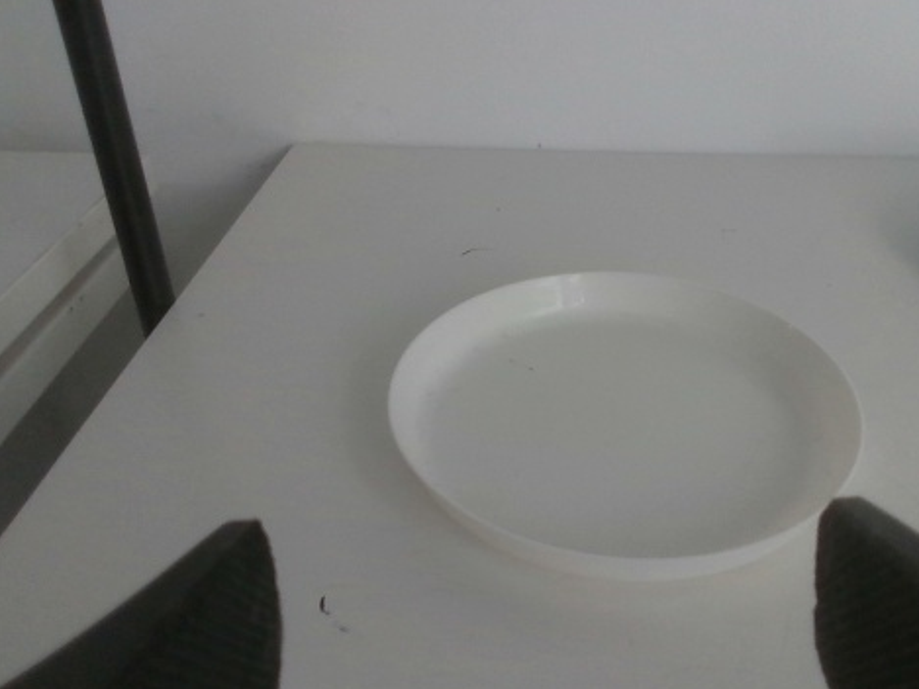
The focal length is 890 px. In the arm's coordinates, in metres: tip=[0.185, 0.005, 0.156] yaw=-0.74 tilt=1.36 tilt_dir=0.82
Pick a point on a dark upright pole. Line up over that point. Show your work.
Dark upright pole: pixel (114, 161)
Where the gripper would land: below the picture
Offset right in the picture ≈ -0.196 m
Offset up in the picture ≈ 0.324 m
Picture right, in the arm's axes = (cos(yaw), sin(yaw)) = (cos(-0.74), sin(-0.74)) = (0.738, -0.674)
Picture up, in the arm's axes = (-sin(yaw), cos(yaw)) = (0.674, 0.738)
Move = offset right · picture right + offset up · picture up = -0.196 · (0.738, -0.674) + 0.324 · (0.674, 0.738) = (0.074, 0.371) m
Target = tip + move = (0.185, 0.005) + (0.074, 0.371) = (0.259, 0.376) m
Length of the move = √(0.074² + 0.371²) = 0.378 m
Already lined up (within 0.02 m)? 0.378 ≥ 0.02, so no
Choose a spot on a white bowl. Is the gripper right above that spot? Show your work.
White bowl: pixel (624, 421)
Where the gripper would land: below the picture
Offset right in the picture ≈ 0.046 m
Offset up in the picture ≈ 0.219 m
Picture right, in the arm's axes = (cos(yaw), sin(yaw)) = (cos(-0.74), sin(-0.74)) = (0.738, -0.674)
Picture up, in the arm's axes = (-sin(yaw), cos(yaw)) = (0.674, 0.738)
Move = offset right · picture right + offset up · picture up = 0.046 · (0.738, -0.674) + 0.219 · (0.674, 0.738) = (0.182, 0.131) m
Target = tip + move = (0.185, 0.005) + (0.182, 0.131) = (0.367, 0.136) m
Length of the move = √(0.182² + 0.131²) = 0.224 m
Lined up (within 0.02 m)? 0.224 ≥ 0.02, so no
